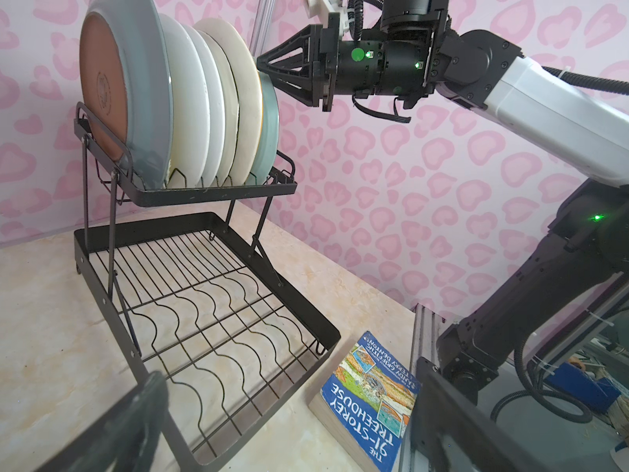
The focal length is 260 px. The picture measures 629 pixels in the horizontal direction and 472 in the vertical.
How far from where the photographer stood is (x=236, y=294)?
1.667ft

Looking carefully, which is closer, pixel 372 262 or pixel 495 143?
pixel 495 143

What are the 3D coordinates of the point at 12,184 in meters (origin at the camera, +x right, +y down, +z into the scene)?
(-0.521, -0.083, 0.407)

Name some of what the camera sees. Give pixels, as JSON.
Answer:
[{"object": "black wire rack", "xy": [217, 194]}]

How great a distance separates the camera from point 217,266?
0.556m

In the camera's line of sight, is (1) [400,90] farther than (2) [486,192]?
No

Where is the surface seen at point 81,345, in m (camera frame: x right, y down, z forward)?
(-0.328, 0.144, 0.342)

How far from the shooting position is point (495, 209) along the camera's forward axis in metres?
0.681

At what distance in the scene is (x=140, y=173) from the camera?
25.6 cm

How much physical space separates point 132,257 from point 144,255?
0.021 meters

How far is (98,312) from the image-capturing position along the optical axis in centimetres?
38.6

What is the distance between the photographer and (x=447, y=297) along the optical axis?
777 mm

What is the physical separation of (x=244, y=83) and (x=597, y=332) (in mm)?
882

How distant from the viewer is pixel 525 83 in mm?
295

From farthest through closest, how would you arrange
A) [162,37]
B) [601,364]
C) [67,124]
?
[601,364]
[67,124]
[162,37]

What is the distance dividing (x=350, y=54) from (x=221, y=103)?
0.161m

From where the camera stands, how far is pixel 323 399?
393mm

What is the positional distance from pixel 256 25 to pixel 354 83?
0.587 metres
